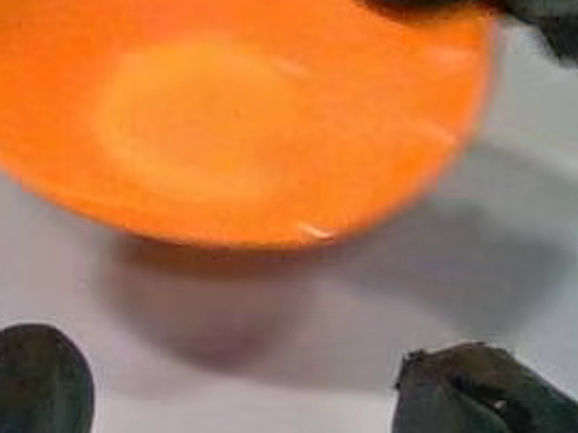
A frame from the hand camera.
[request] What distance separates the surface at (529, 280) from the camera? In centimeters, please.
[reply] ~31.6 cm
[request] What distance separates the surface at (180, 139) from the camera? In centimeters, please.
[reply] ~33.8 cm
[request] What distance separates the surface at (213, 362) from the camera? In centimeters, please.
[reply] ~27.3 cm
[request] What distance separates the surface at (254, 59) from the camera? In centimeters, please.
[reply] ~37.2 cm
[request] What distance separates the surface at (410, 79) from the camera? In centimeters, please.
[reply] ~33.0 cm
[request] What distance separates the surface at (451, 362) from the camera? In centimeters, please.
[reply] ~8.8 cm
